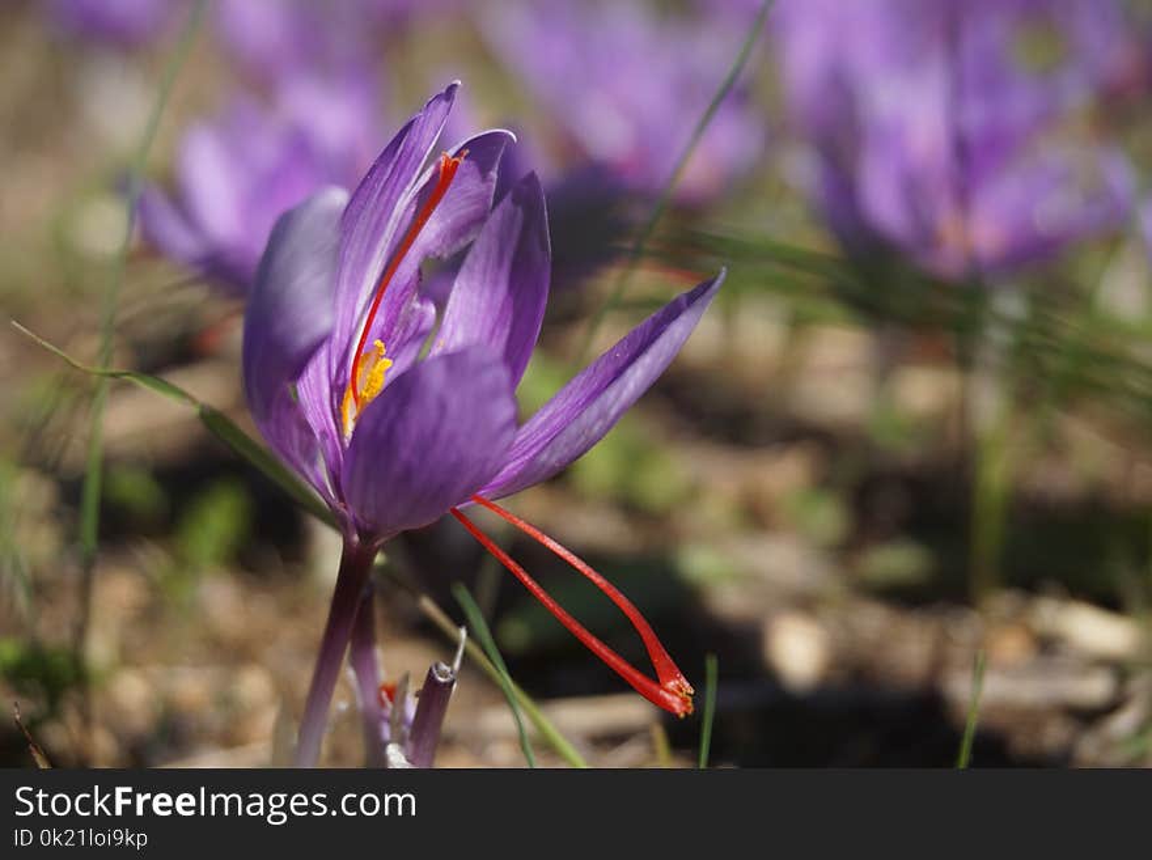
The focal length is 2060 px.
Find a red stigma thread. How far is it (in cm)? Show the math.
Location: (398, 259)
Endpoints: (348, 388), (461, 149)
Span in pixels = sqrt((461 - 348)**2 + (388 - 149)**2) = 264 px
True span ~ 2.6 cm
Depth = focal length * true span / span in pixels = 2060 * 2.6 / 264 = 20.3 cm
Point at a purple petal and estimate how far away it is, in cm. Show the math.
Location: (291, 322)
Endpoints: (280, 453), (314, 194)
Span in pixels = sqrt((314 - 280)**2 + (453 - 194)**2) = 261 px
True span ~ 2.3 cm
Depth = focal length * true span / span in pixels = 2060 * 2.3 / 261 = 18.2 cm
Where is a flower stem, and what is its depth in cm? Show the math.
Location: (331, 648)
Endpoints: (303, 766), (360, 546)
Span in pixels = sqrt((360 - 303)**2 + (766 - 546)**2) = 227 px
True span ~ 2.3 cm
Depth = focal length * true span / span in pixels = 2060 * 2.3 / 227 = 20.9 cm
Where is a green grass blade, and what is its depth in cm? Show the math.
Location: (495, 660)
Endpoints: (458, 583), (534, 766)
Span in pixels = sqrt((534 - 458)**2 + (766 - 583)**2) = 198 px
True span ~ 2.1 cm
Depth = focal length * true span / span in pixels = 2060 * 2.1 / 198 = 21.8 cm
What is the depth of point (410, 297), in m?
0.209
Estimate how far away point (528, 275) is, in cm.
20.2
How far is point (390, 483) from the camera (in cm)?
18.8
